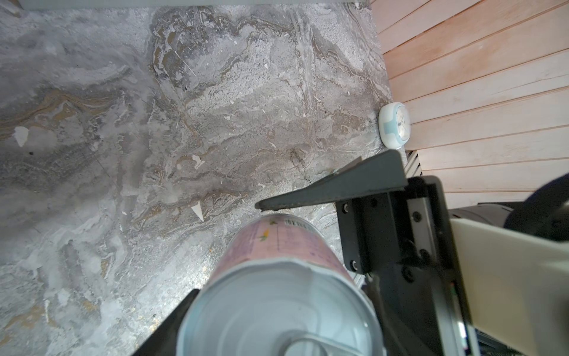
How far into the scene is the surface at (112,122), counting from the camera?
Answer:
~16.9 centimetres
Which is nearer in depth, the surface at (319,17) or the surface at (395,311)?
Answer:
the surface at (395,311)
Say the depth of the surface at (361,280).
Answer:
~27.3 centimetres
How far is the surface at (433,274) from me, looking through this camera?
Answer:
~10.2 centimetres
So how far away from us is the surface at (162,282) in this picture?
Answer:
~18.8 centimetres
